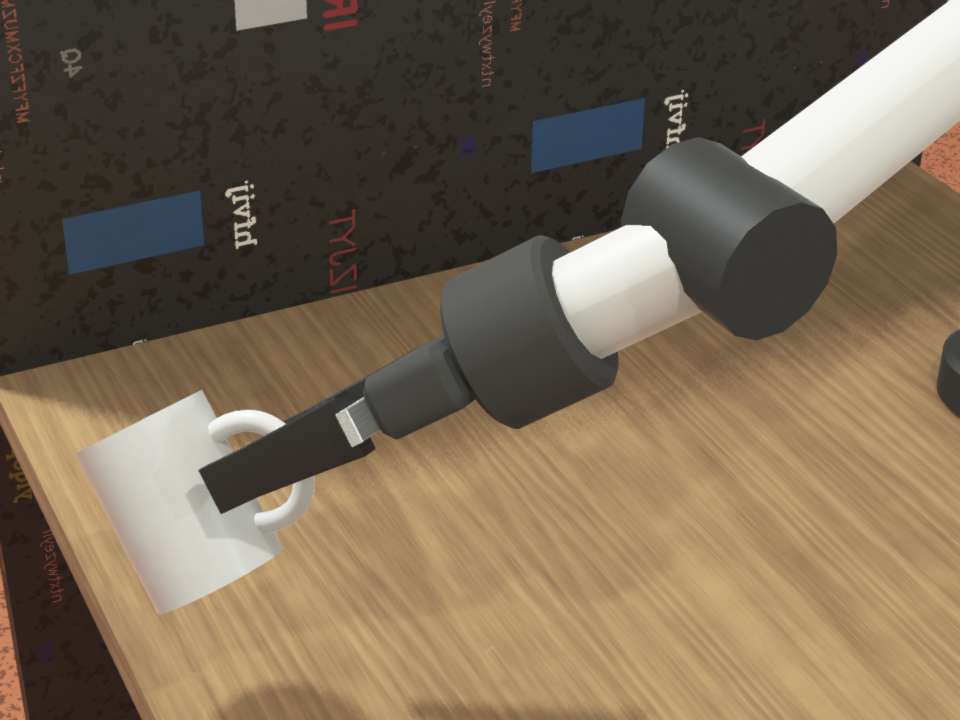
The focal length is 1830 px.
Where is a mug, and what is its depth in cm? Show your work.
Pixel: (180, 504)
Opposite edges: (165, 408), (249, 571)
Size in pixels = sqrt((249 - 165)^2 + (571 - 408)^2) = 183 px
Actual size ≈ 8.3 cm
Distance from the camera = focal length * actual size / size in pixels = 1830 * 8.3 / 183 = 83.0 cm
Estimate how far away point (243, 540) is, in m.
0.827
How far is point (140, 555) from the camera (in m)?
0.828
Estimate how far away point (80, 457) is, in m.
0.832
